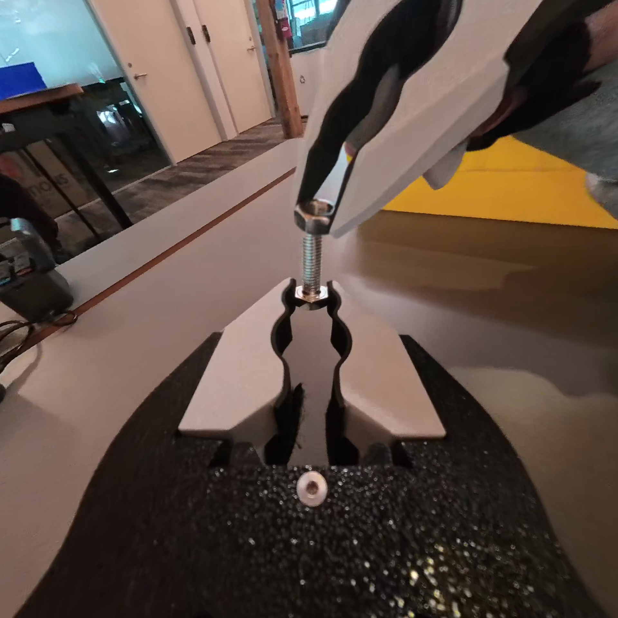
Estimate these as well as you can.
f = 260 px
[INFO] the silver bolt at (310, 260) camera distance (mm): 118
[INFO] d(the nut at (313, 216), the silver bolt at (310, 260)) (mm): 23
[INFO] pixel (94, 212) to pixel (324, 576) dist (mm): 3696
